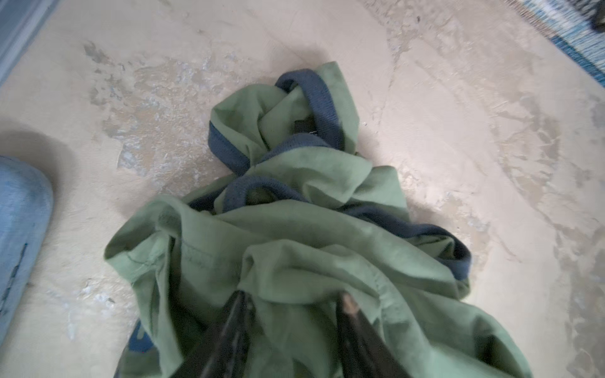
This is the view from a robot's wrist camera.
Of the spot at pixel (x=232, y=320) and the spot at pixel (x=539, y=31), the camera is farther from the spot at pixel (x=539, y=31).
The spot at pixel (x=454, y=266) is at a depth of 6.6 inches.
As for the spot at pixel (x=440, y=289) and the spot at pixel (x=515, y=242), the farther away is the spot at pixel (x=515, y=242).
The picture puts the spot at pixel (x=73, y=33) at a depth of 6.2 inches.
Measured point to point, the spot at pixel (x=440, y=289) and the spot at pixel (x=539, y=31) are 12.7 inches apart.
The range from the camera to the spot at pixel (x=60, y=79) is 6.1 inches.
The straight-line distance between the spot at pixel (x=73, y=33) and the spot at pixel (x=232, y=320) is 8.7 inches.
